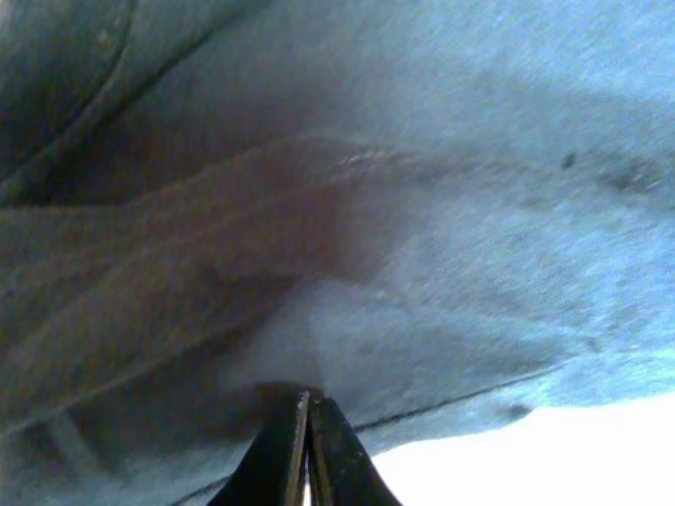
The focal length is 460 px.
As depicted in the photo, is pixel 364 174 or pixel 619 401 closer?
pixel 364 174

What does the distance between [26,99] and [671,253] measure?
0.128m

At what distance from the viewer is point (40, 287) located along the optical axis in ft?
0.254

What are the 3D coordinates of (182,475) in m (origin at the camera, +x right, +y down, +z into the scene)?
(-0.036, 0.051, 0.102)

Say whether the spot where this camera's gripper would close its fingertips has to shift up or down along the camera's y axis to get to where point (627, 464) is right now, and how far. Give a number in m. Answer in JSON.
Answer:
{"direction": "down", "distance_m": 0.024}

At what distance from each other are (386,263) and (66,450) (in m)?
0.078

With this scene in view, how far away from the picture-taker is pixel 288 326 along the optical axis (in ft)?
0.309

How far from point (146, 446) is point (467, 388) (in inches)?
2.83

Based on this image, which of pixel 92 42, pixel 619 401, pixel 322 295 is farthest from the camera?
pixel 619 401

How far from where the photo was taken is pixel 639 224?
0.101 metres

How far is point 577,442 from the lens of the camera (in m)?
0.125

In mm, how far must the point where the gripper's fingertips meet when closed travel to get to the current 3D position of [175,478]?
36

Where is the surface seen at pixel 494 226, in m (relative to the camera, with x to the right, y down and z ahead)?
(0.031, -0.005, 0.092)

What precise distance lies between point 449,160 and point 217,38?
0.051 metres

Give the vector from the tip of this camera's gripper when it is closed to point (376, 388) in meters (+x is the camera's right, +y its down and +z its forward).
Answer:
(0.015, -0.004, 0.007)

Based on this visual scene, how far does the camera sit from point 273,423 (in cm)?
7.6

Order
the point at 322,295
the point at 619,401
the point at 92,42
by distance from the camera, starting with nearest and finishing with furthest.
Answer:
the point at 92,42 → the point at 322,295 → the point at 619,401

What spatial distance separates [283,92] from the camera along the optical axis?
0.286 feet

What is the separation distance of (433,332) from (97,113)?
0.257 ft

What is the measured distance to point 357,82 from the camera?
91 mm

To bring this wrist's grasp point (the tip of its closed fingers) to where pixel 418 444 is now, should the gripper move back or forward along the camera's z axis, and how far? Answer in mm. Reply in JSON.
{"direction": "forward", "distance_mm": 22}

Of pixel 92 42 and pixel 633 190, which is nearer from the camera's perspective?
pixel 92 42

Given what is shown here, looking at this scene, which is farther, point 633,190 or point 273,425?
point 633,190

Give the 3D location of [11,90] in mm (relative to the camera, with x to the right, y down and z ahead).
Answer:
(-52, -26, 69)

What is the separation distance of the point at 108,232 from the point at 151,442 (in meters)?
0.047

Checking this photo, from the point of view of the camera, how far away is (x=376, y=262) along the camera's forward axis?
9.1 centimetres

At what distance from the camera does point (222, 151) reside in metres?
0.088
